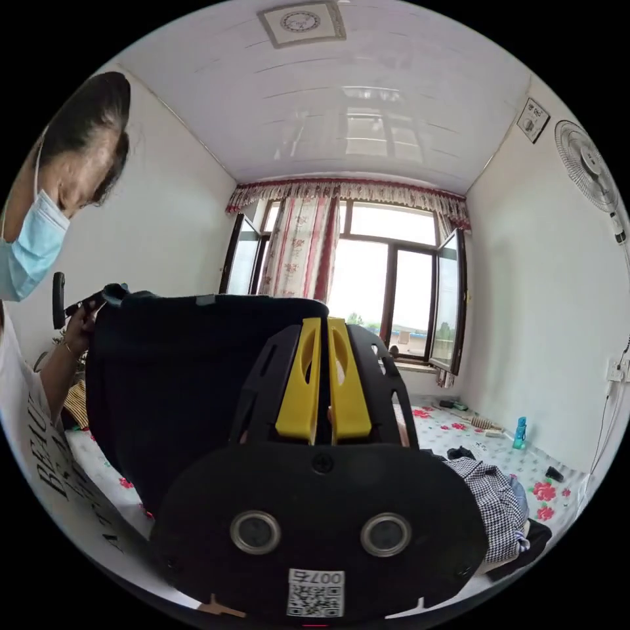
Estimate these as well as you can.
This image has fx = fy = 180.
From the viewpoint of this photo, pixel (x=317, y=282) is 1.89 m away.
Pixel (x=310, y=459) and pixel (x=332, y=233) differ in depth, and the closer of them is pixel (x=310, y=459).
The nearer to the camera, of pixel (x=376, y=193) and pixel (x=272, y=457), is pixel (x=272, y=457).
Looking through the camera, pixel (x=321, y=237) is about 1.86 m away.
As the crow flies, pixel (x=321, y=237) to pixel (x=382, y=233) is 0.70 m.
As the crow flies, pixel (x=272, y=457) to pixel (x=317, y=282) is 1.90 m.
Looking through the camera, pixel (x=382, y=233) is about 1.87 m away.
The Euclidean distance from pixel (x=310, y=459) to pixel (x=376, y=193) measures 2.32 m.
